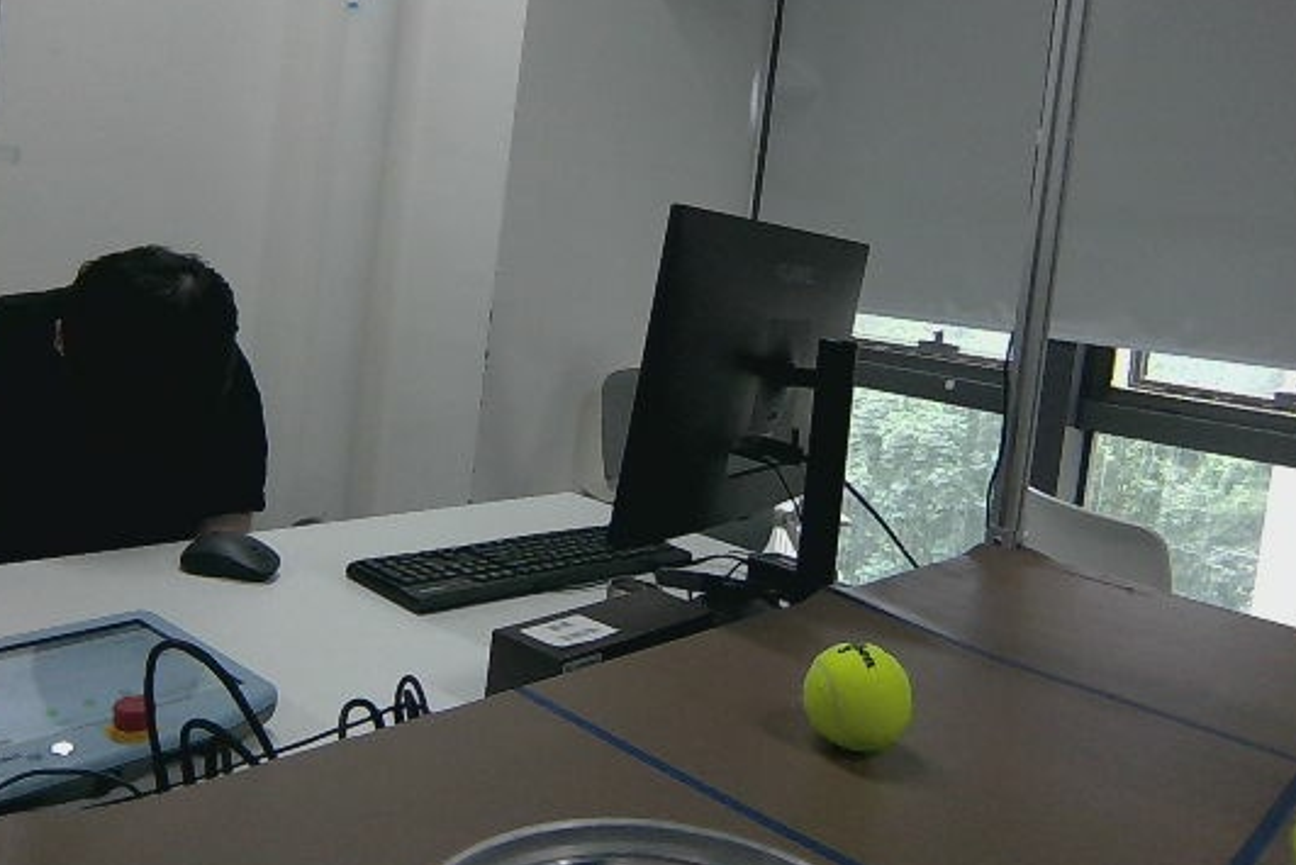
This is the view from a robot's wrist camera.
Q1. Any idea how wide the ball @ (x=853, y=685) is, in centimeters? Answer in a sentence.
A1. Width-wise, the ball @ (x=853, y=685) comes in at 6.6cm.

